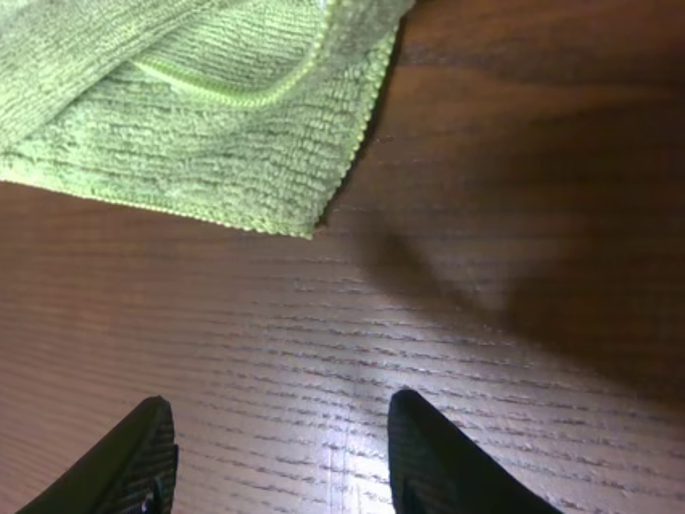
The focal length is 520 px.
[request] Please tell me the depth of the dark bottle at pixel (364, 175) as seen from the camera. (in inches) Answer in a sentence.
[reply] I don't see any dark bottle in this image.
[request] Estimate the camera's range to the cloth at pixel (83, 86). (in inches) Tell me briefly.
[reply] Around 6 inches.
